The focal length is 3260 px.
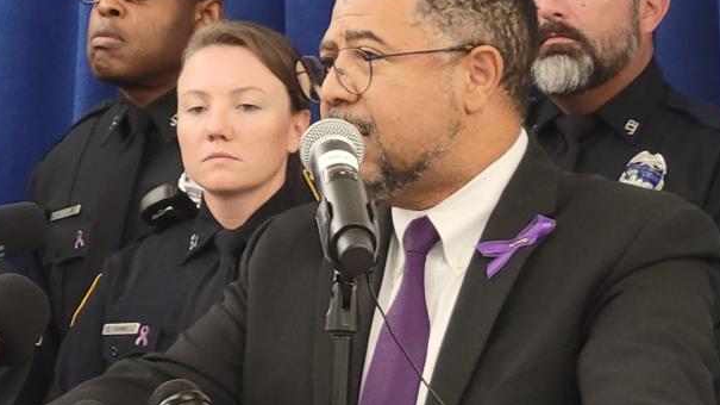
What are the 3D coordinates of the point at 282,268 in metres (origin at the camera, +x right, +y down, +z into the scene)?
(-0.12, 0.10, 5.06)

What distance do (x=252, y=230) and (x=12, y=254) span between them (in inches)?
110

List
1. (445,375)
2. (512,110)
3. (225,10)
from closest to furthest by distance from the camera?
(445,375)
(512,110)
(225,10)

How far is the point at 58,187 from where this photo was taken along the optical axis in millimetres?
8131

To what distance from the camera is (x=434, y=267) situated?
489 centimetres

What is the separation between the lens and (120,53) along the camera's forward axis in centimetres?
790

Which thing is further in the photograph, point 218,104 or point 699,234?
point 218,104

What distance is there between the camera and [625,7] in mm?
7172

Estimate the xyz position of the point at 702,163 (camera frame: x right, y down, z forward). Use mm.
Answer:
(713, -80, 6783)

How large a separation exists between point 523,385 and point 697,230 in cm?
37

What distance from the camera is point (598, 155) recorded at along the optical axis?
7117 mm

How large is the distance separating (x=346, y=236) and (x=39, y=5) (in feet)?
18.3

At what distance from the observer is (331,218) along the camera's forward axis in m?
3.43

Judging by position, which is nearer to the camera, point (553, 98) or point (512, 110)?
point (512, 110)

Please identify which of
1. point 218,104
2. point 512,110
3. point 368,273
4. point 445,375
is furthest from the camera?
point 218,104

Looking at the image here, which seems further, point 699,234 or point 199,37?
point 199,37

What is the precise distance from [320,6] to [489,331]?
343cm

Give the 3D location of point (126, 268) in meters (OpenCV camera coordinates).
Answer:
(-0.50, 0.14, 7.06)

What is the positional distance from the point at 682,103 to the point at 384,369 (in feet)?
8.16

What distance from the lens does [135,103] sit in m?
8.08

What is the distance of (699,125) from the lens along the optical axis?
690 centimetres

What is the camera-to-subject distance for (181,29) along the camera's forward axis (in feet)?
26.1

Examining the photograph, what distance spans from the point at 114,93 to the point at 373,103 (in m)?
3.51
